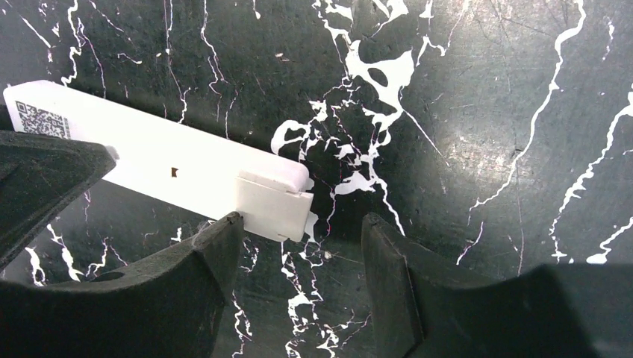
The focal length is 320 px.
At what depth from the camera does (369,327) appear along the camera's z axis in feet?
0.618

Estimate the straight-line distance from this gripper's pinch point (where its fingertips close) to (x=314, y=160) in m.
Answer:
0.029

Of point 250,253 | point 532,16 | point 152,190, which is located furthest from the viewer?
point 250,253

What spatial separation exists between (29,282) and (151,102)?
0.207 metres

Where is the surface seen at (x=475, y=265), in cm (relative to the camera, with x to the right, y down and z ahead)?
(7.7, 4.1, 15.7)

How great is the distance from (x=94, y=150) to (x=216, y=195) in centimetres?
5.5

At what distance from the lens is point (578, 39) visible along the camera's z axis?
112 millimetres

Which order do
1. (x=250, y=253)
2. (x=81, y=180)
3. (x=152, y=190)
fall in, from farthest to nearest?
1. (x=250, y=253)
2. (x=152, y=190)
3. (x=81, y=180)

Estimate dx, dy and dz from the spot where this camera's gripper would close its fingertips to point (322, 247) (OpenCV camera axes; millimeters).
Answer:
(11, 17, 24)

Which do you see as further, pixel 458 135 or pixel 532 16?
pixel 458 135

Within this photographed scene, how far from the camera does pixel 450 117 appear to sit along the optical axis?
0.434ft

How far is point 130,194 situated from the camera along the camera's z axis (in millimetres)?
190

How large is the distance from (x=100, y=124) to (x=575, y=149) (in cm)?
20.3

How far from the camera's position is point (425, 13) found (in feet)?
0.393

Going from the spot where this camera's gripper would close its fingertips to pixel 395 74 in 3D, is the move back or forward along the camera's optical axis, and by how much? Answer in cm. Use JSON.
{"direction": "back", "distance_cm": 1.9}

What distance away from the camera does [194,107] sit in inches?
6.18

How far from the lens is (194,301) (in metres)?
0.090

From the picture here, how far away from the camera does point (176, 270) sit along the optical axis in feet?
0.265

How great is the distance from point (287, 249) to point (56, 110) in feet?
0.426

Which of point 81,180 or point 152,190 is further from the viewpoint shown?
point 152,190

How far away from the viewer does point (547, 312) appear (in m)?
0.037

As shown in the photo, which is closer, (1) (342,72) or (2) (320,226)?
(1) (342,72)

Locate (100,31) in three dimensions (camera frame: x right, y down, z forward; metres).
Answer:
(-0.103, -0.072, 0.152)

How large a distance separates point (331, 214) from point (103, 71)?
5.33 inches

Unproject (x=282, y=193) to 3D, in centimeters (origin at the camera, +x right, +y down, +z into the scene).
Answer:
(-1.5, 0.5, 13.9)

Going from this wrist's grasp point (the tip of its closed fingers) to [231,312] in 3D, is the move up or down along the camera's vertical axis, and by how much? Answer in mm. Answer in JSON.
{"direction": "down", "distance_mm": 68}
